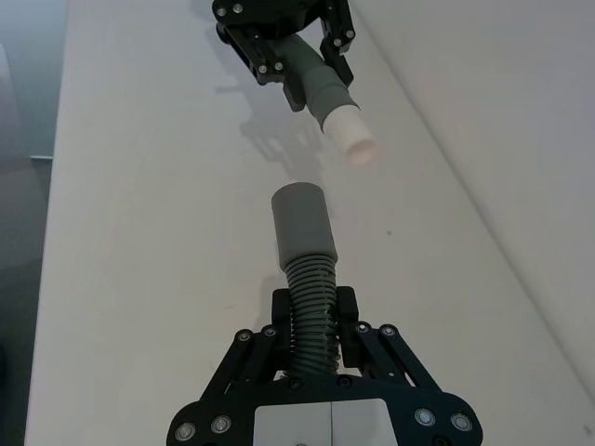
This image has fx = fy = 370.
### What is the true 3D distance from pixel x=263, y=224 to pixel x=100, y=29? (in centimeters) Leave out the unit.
29.1

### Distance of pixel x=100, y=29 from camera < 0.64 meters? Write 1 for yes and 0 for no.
1

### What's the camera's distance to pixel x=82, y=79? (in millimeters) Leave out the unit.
359

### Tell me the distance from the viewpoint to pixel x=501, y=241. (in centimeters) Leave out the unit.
42.7

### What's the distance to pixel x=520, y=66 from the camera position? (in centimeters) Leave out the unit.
39.6

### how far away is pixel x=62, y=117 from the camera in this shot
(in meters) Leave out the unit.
0.332

